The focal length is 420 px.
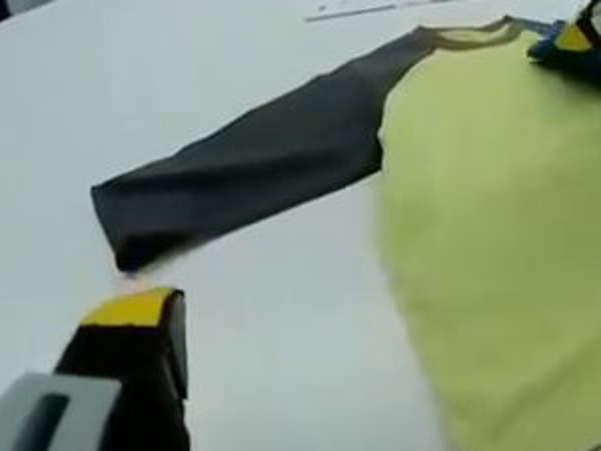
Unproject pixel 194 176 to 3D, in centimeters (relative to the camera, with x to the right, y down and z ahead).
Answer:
(-8.2, -3.4, 31.9)

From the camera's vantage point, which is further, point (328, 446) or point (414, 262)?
point (414, 262)

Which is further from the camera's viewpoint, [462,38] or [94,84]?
[94,84]

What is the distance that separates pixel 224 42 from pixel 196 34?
69mm

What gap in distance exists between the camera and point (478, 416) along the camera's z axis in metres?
0.180

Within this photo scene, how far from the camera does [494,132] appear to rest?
11.81 inches

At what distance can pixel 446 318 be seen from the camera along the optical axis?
0.219 metres

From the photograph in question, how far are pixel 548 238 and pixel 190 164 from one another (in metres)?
0.267

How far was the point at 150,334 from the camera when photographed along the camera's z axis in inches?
3.74

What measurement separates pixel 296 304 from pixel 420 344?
74mm

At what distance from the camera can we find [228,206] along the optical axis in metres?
0.302

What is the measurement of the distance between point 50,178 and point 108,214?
0.416 ft

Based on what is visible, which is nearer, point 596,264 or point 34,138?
point 596,264

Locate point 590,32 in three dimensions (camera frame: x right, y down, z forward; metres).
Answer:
(0.225, -0.143, 0.246)

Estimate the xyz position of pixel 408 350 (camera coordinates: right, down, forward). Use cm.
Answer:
(5.3, 6.8, 21.3)

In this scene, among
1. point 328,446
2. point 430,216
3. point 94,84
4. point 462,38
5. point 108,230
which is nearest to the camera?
point 328,446

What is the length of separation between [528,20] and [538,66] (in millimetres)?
123

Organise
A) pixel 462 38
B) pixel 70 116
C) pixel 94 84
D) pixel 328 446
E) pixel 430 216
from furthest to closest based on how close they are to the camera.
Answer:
pixel 94 84 > pixel 70 116 > pixel 462 38 > pixel 430 216 > pixel 328 446

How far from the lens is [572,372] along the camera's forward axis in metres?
0.177

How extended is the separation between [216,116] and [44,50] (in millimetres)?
536

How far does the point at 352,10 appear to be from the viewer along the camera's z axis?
515mm

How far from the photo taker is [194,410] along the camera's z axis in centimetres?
21.2

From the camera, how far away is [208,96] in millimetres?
418
